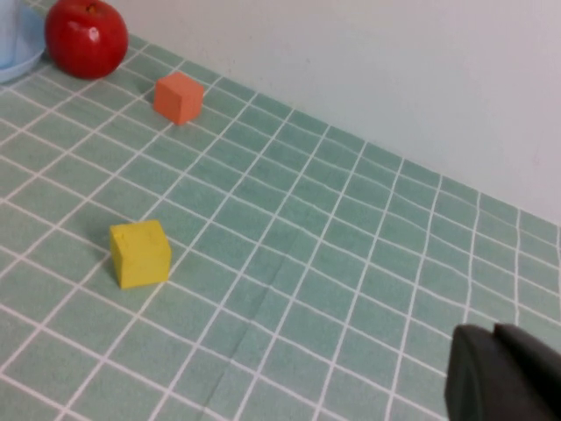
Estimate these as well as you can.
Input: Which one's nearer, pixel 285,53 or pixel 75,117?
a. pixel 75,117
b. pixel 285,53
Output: a
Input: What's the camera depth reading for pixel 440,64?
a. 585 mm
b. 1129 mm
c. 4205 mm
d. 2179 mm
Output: a
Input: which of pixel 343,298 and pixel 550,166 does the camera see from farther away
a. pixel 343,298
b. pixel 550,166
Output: b
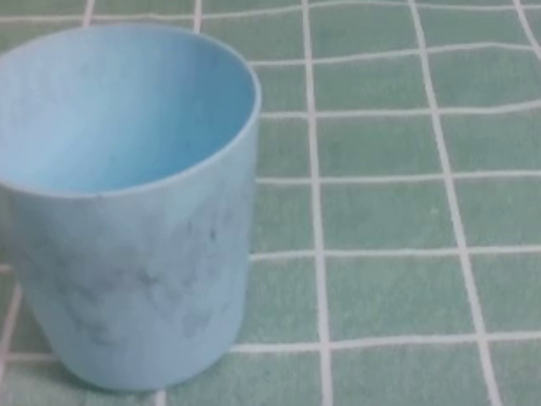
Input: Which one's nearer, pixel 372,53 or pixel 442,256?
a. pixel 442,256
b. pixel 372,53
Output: a
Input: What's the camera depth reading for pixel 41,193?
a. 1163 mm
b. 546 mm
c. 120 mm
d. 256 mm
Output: d
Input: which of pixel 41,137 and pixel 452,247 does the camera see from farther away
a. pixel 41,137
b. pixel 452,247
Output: b
